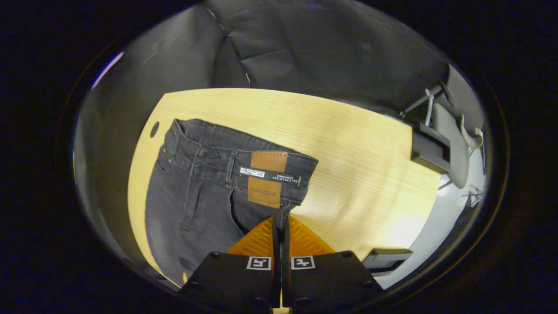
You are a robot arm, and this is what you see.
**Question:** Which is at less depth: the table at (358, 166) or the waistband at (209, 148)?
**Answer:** The table

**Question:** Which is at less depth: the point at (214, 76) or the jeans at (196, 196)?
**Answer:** The jeans at (196, 196)

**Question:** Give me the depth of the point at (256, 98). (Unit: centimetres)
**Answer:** 18.8 centimetres

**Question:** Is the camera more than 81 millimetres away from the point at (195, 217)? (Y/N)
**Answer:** Y

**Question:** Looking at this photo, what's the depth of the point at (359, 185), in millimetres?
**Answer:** 124 millimetres

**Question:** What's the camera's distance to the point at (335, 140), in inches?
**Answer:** 5.5 inches

